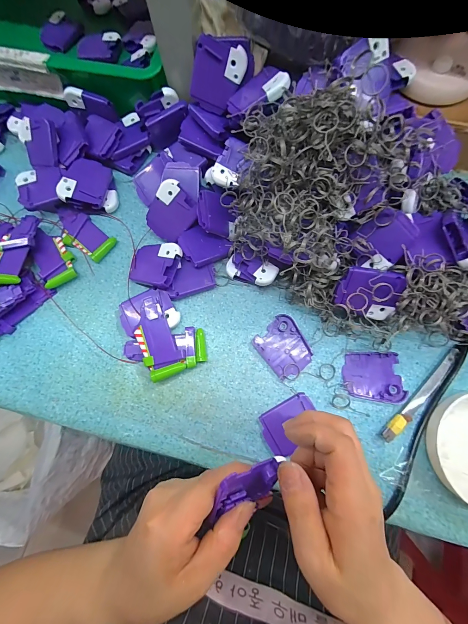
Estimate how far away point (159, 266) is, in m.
0.324
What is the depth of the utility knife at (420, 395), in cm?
29.5
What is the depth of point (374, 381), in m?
0.301
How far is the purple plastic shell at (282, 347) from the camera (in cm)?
31.7
